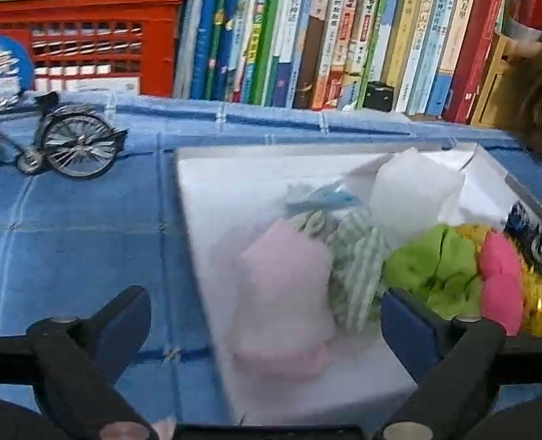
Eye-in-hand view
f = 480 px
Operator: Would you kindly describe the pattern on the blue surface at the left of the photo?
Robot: It has darker lines and rows of small pale marks on a blue background.
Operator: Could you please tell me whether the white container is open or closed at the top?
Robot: Open at the top
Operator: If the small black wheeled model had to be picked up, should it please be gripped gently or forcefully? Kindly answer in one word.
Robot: Gently
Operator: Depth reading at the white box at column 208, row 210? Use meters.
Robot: 0.358
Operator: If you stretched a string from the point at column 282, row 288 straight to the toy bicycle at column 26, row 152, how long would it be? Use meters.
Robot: 0.255
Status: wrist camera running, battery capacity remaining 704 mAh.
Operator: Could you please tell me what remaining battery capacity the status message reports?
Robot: The status message reports 704 mAh of battery capacity remaining.
